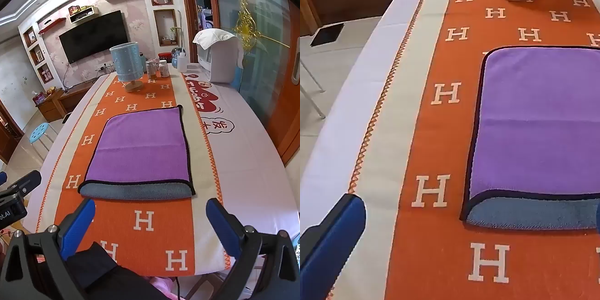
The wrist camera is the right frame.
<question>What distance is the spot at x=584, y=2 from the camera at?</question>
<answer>Approximately 0.573 m</answer>
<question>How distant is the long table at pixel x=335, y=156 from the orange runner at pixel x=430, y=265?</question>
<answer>Approximately 0.225 m</answer>
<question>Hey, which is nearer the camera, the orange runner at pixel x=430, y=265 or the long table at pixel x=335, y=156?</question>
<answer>The orange runner</answer>
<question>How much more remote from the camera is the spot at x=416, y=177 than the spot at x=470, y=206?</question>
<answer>Approximately 0.059 m</answer>
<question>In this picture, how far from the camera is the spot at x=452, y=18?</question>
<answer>Approximately 0.584 m</answer>
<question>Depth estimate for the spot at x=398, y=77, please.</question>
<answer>Approximately 0.494 m</answer>
